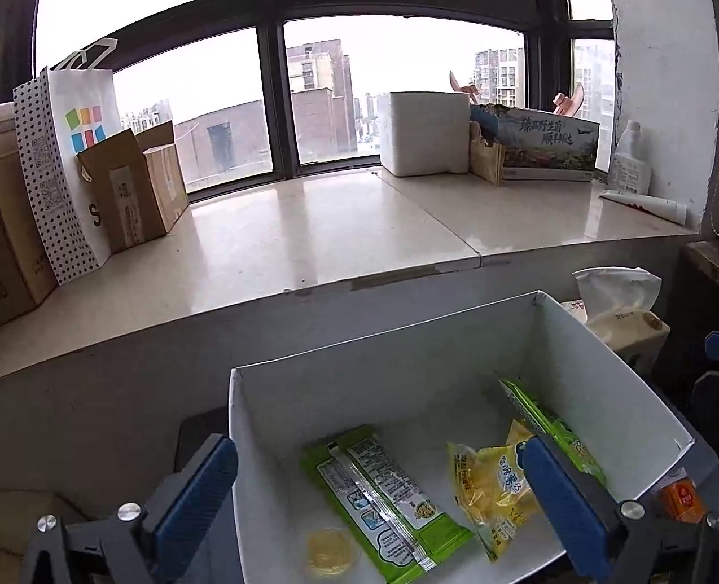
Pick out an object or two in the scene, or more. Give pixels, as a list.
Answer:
- blown-out window (333,58)

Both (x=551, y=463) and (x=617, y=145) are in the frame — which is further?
(x=617, y=145)

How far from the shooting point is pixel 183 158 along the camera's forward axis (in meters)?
0.731

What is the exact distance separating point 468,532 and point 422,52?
0.959 meters

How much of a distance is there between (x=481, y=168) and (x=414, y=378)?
510 millimetres

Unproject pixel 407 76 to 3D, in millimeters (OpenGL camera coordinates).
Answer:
(109, 555, -756)

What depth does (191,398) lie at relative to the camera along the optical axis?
35.0 cm

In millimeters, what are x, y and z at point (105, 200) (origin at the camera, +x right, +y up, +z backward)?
(-462, 183, -492)

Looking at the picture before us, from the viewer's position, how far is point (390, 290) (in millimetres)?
345

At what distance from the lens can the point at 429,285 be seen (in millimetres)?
353

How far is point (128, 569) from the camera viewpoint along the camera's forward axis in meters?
0.040

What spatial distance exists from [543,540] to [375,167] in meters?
0.778

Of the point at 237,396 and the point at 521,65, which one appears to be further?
the point at 521,65

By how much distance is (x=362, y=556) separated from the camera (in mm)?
215

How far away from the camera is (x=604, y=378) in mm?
227

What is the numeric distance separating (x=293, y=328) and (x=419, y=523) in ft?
0.709

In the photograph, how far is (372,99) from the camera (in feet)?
2.540

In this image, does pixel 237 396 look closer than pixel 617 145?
Yes
